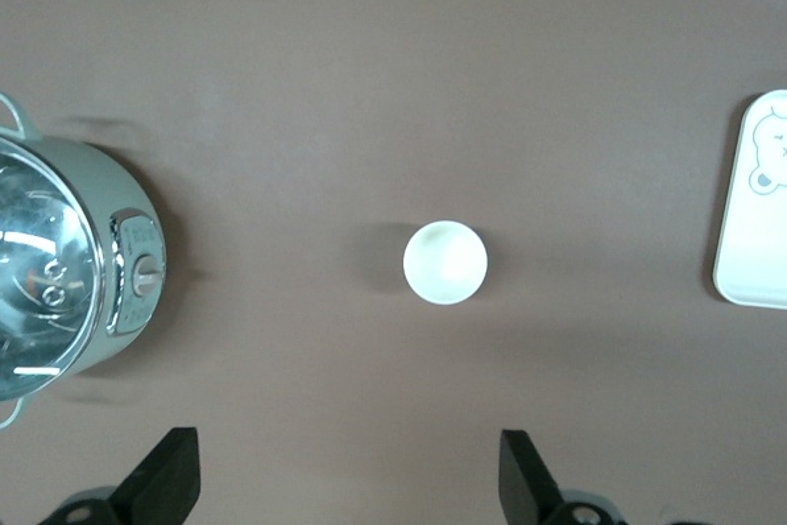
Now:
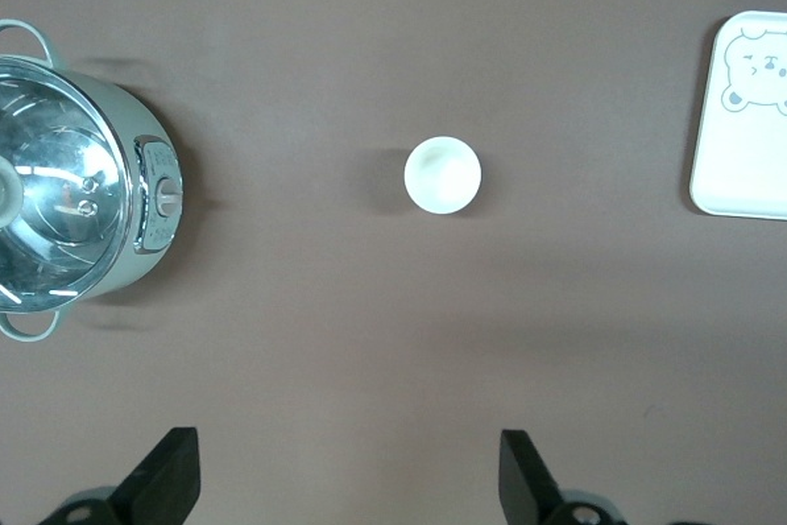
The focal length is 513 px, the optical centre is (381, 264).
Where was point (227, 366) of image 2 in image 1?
[208, 445]
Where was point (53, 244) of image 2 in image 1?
[26, 316]
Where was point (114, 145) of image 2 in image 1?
[85, 221]
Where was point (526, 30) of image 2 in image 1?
[539, 102]
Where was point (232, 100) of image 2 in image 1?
[222, 166]
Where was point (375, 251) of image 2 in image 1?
[370, 330]
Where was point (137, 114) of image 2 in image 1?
[117, 183]
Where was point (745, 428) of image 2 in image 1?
out of view
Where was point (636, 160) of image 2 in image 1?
[655, 242]
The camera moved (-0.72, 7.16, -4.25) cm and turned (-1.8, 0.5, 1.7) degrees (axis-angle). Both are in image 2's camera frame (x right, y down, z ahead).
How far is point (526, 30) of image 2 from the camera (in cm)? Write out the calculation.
Same point in image 1: (539, 102)
Lens distortion: small
Without the rotation = (539, 102) rotated by (1.8, -0.5, -1.7) degrees = (531, 80)
Shift in y = 80 − 30 = 50 px
Pixels from centre = 80 − 264 = -184 px
Depth = (focal length × move down − pixels from centre × move ahead) / shift = (513 × 7.16 − (-184) × (-4.25)) / 50 = (3673.08 − 782) / 50 = 2891.08 / 50 = 57.8 cm
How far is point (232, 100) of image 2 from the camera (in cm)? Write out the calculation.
Same point in image 1: (222, 166)
Lens distortion: small
Without the rotation = (222, 166) rotated by (1.8, -0.5, -1.7) degrees = (213, 154)
Shift in y = 154 − 100 = 54 px
Pixels from centre = 154 − 264 = -110 px
Depth = (focal length × move down − pixels from centre × move ahead) / shift = (513 × 7.16 − (-110) × (-4.25)) / 54 = (3673.08 − 467.5) / 54 = 3205.58 / 54 = 59.4 cm
